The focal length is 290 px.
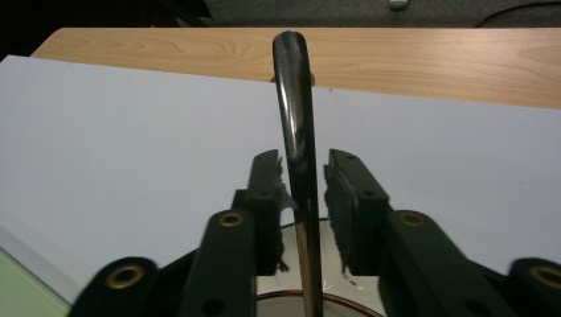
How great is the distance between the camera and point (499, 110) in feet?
0.61

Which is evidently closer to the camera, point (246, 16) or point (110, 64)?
point (110, 64)

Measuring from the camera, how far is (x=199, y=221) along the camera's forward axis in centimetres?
21.9

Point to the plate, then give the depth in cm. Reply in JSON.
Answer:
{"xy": [285, 304], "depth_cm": 8.7}

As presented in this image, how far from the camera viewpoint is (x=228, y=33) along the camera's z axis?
36.8 centimetres

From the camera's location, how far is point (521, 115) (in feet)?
0.59

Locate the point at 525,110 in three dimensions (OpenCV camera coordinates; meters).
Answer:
(0.156, -0.030, 0.181)

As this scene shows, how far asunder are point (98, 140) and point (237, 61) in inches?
6.88

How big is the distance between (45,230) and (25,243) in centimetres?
2.1

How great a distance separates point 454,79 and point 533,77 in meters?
0.05

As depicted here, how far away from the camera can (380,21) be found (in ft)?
4.00

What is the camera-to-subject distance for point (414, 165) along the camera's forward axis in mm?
187

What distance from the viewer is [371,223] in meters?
0.08

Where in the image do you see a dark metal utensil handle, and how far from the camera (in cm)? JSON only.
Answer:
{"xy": [295, 99], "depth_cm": 6.9}

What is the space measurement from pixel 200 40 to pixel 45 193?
0.824ft

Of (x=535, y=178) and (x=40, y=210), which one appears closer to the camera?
(x=535, y=178)

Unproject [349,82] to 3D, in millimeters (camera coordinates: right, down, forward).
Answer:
(65, -70, 265)

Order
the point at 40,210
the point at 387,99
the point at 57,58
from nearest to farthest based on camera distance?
the point at 387,99
the point at 40,210
the point at 57,58

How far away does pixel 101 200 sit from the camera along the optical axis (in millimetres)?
261
